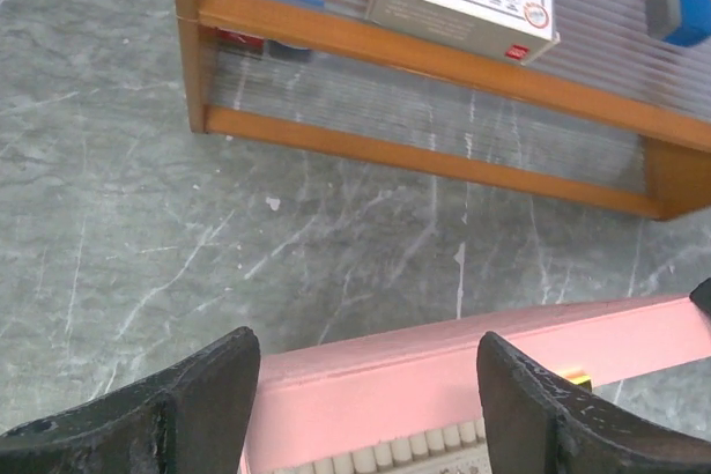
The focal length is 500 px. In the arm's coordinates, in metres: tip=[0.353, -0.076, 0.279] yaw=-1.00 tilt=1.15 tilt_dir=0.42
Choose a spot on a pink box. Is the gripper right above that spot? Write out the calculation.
Pink box: pixel (362, 392)
Where the gripper would land: (270, 372)
Error right in the picture ~ 0.004 m
Error up in the picture ~ -0.017 m
Picture right, in the arm's axes = (cos(yaw), sin(yaw)) = (cos(-1.00), sin(-1.00)) = (0.540, -0.841)
Picture up, in the arm's axes = (-sin(yaw), cos(yaw)) = (0.841, 0.540)
Move = error right * picture right + error up * picture up = 0.004 * (0.540, -0.841) + (-0.017) * (0.841, 0.540) = (-0.012, -0.013) m
Goal = tip + move = (0.353, -0.076) + (-0.012, -0.013) = (0.341, -0.089) m
Length of the move = sqrt((-0.012)**2 + (-0.013)**2) = 0.018 m
Lined up (within 0.02 m)? 0.018 < 0.02, so yes
